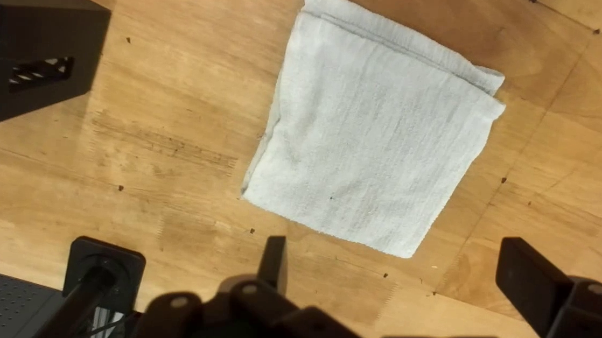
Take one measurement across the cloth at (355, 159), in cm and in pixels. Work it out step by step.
True size: about 21.0 cm
Opposite edges: (323, 232), (414, 31)
Size in the image = sqrt((414 - 323)^2 + (232 - 31)^2) = 221 px
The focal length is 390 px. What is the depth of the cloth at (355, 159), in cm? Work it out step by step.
Distance from the camera = focal length * true size / size in the image = 390 * 21.0 / 221 = 37.1 cm
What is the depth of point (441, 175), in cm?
40.1
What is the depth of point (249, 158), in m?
0.40
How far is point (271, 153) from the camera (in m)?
0.37
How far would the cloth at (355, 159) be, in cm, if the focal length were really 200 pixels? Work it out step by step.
Distance from the camera = focal length * true size / size in the image = 200 * 21.0 / 221 = 19.0 cm
